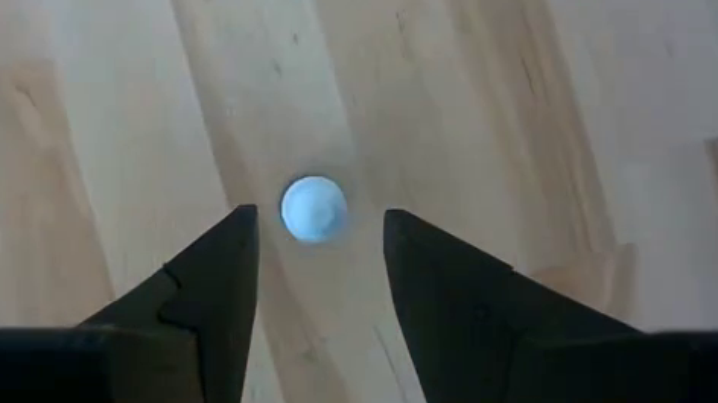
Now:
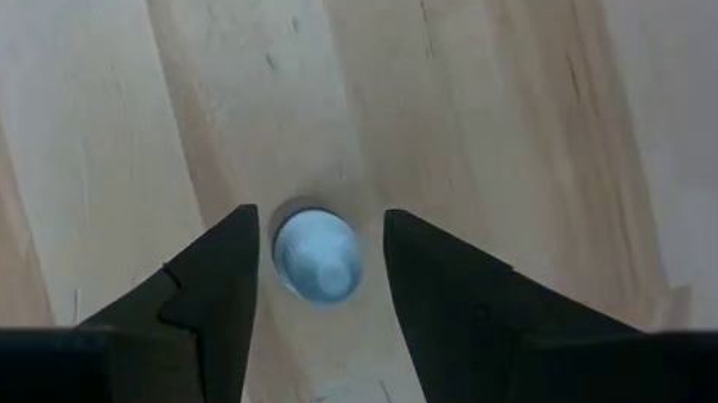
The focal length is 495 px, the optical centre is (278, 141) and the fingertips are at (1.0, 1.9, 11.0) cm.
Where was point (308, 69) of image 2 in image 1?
[306, 74]
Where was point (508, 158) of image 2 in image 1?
[475, 142]
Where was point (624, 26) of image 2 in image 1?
[569, 29]
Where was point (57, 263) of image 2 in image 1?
[111, 231]
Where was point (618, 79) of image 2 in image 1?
[566, 74]
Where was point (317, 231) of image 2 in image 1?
[316, 192]
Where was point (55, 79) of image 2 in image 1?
[109, 86]
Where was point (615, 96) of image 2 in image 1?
[564, 89]
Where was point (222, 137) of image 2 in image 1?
[240, 128]
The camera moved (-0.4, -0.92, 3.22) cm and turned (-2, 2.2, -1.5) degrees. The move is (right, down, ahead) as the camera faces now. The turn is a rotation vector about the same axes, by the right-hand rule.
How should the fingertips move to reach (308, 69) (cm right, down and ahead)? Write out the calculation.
Match in image 1: (306, 74)
Lens distortion: small
Corrected for the turn = (306, 74) rotated by (2, -2.2, 1.5) degrees = (289, 57)
Shift in x = 289 - 308 = -19 px
Pixels from centre = 289 - 278 = 11 px
Depth = (focal length * move right - pixels from centre * move ahead) / shift = (495 * (-0.4) - 11 * 3.22) / (-19) = (-198 - 35.42) / (-19) = -233.42 / (-19) = 12.3 cm
Right of the camera = (x - centre x) * depth / focal length = (308 - 278) * 12.3 / 495 = 0.7 cm
Down from the camera = (y - centre y) * depth / focal length = (69 - 141) * 12.3 / 495 = -1.8 cm
From the fingertips = (right, down, depth) - fingertips = (0.7, -1.8, 12.3) - (1.0, 1.9, 11.0) = (-0.3, -3.7, 1.3) cm
Is that point where the fingertips would close? no
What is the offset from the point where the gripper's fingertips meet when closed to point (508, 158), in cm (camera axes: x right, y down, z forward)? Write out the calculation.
Match in image 1: (475, 142)
Lens distortion: small
Corrected for the turn = (475, 142) rotated by (2, -2.2, 1.5) degrees = (454, 130)
Shift in x = 454 - 508 = -54 px
Pixels from centre = 454 - 278 = 176 px
Depth = (focal length * move right - pixels from centre * move ahead) / shift = (495 * (-0.4) - 176 * 3.22) / (-54) = (-198 - 566.72) / (-54) = -764.72 / (-54) = 14.2 cm
Right of the camera = (x - centre x) * depth / focal length = (508 - 278) * 14.2 / 495 = 6.6 cm
Down from the camera = (y - centre y) * depth / focal length = (158 - 141) * 14.2 / 495 = 0.5 cm
From the fingertips = (right, down, depth) - fingertips = (6.6, 0.5, 14.2) - (1.0, 1.9, 11.0) = (5.6, -1.4, 3.2) cm
Is that point where the fingertips would close? no
